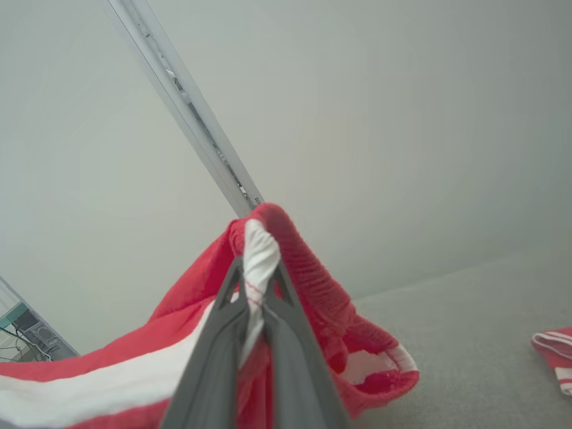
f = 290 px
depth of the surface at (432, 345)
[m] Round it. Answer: Approx. 0.29 m.
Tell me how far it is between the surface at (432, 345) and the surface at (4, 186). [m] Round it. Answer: Approx. 1.06 m.
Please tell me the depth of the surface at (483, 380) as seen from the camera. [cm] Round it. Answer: Approx. 24 cm.
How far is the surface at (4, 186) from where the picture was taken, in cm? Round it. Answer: Approx. 74 cm.
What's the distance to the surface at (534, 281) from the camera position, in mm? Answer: Approx. 303 mm.
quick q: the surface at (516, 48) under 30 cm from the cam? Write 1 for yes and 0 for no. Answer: 0
